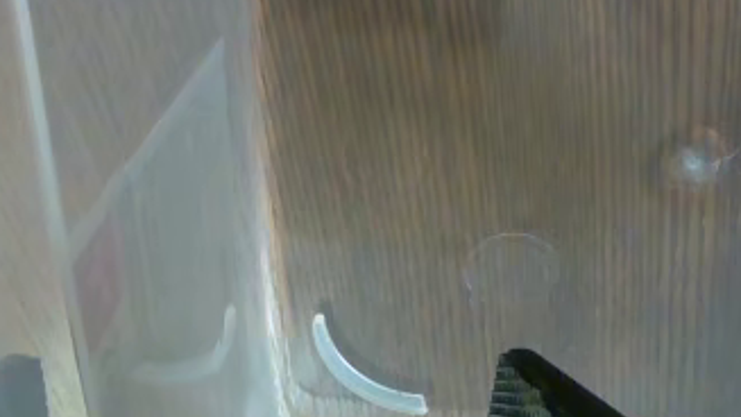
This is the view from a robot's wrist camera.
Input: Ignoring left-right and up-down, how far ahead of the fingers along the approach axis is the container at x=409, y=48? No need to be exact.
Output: approx. 0.07 m
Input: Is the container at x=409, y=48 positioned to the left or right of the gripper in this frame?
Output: right
